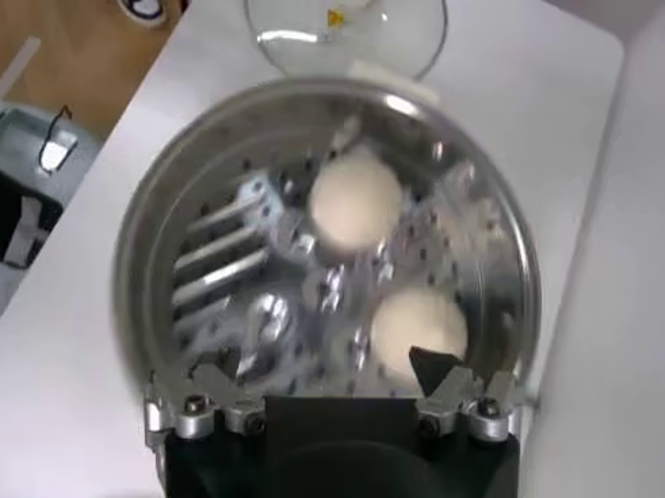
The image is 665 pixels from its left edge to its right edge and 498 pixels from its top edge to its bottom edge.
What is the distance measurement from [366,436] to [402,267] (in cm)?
24.3

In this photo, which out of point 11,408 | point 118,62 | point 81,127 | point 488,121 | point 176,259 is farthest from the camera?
point 118,62

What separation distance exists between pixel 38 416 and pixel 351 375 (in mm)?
335

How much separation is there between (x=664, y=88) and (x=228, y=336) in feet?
2.003

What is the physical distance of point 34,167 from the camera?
41.11 inches

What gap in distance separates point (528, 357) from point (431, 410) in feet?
0.616

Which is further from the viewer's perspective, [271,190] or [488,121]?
[488,121]

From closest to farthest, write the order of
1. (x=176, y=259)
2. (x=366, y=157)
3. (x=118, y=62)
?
1. (x=176, y=259)
2. (x=366, y=157)
3. (x=118, y=62)

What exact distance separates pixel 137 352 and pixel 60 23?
1.507 meters

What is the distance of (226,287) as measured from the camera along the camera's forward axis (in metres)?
0.356

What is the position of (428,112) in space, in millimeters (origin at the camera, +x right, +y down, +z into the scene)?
(72, -103, 346)

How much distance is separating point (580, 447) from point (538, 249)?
0.233m

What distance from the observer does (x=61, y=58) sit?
52.22 inches

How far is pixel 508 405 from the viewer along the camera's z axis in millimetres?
159

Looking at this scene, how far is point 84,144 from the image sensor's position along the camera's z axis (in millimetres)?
1064

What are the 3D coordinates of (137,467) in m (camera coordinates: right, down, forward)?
(-0.201, 0.226, 0.447)

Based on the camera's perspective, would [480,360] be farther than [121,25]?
No

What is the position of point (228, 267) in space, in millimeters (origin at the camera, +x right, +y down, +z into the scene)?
(-85, 15, 359)

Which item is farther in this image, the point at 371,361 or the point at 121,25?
the point at 121,25

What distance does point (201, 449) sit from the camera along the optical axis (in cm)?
13.6

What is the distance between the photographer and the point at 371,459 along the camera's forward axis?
0.134m

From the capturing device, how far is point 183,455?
13.3cm

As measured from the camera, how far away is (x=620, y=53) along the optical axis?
0.688 m
